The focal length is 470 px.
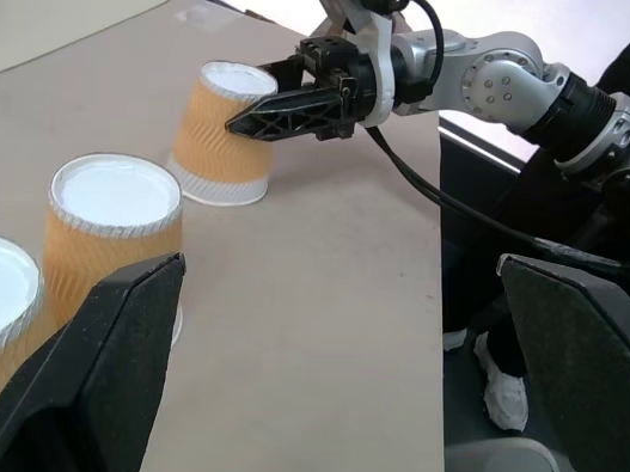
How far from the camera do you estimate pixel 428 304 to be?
35.7 centimetres

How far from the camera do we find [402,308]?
0.35 metres

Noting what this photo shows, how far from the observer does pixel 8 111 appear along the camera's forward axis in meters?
0.39

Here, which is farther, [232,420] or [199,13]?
[199,13]

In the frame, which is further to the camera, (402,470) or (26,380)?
(402,470)

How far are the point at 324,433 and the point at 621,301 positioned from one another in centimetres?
21.0

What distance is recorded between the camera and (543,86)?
336 millimetres

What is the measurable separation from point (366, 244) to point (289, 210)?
6.9 centimetres

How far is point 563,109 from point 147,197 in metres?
0.30

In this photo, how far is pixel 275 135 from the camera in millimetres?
326

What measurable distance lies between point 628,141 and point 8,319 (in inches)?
15.81

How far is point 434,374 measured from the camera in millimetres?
311

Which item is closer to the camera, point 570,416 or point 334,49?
point 570,416

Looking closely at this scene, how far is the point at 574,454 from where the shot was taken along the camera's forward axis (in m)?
0.08

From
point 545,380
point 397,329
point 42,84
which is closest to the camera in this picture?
point 545,380

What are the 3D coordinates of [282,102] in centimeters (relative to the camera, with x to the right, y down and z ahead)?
(-2.2, -8.9, 31.3)

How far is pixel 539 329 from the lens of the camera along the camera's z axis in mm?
88

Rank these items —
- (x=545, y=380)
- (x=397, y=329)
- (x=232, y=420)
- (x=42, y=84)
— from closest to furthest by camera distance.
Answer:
(x=545, y=380) < (x=232, y=420) < (x=397, y=329) < (x=42, y=84)

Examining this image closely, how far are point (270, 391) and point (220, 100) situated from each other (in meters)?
0.19

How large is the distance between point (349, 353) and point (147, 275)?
238mm

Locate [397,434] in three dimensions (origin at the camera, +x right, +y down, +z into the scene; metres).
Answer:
(0.047, 0.114, 0.270)

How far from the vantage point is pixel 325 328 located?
315mm

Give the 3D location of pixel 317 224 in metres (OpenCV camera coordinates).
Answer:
(0.002, -0.010, 0.394)
